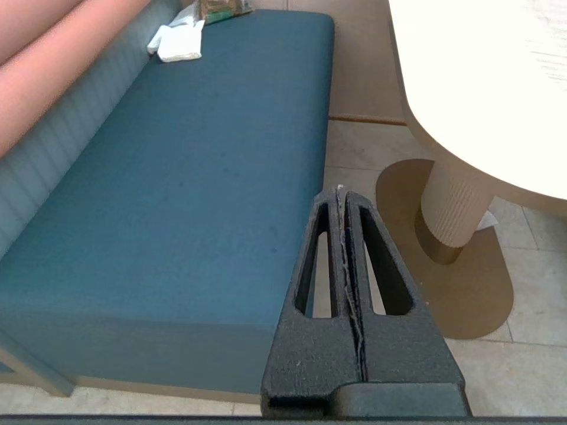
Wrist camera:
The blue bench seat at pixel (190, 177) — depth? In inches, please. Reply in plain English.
Looks like 30.5 inches.
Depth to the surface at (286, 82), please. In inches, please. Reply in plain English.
I'd say 39.9 inches.
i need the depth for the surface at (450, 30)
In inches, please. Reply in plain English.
22.3 inches, roughly.
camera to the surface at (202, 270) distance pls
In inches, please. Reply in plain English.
The camera is 24.7 inches from the surface at (202, 270).
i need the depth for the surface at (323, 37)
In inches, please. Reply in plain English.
Maybe 47.6 inches.
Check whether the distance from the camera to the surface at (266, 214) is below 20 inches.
nope
